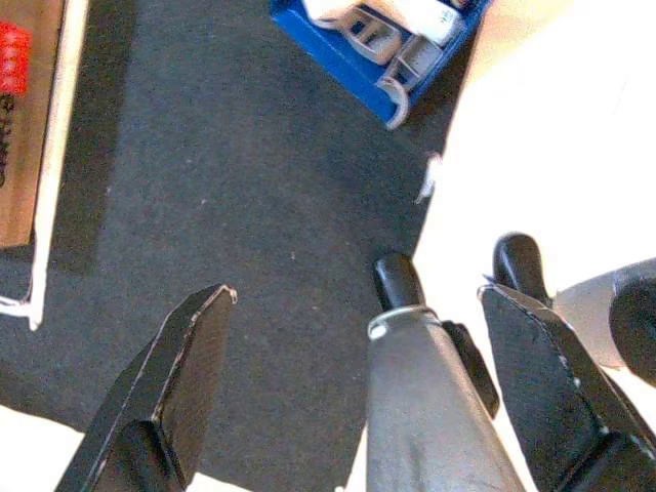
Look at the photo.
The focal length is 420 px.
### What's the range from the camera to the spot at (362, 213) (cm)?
67.1 cm

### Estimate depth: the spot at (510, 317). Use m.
0.097 m

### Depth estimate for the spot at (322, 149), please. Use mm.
664 mm

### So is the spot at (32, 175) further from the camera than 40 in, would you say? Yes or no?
no

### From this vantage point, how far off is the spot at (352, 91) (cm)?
64.2 cm

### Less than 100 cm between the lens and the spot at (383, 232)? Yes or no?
yes

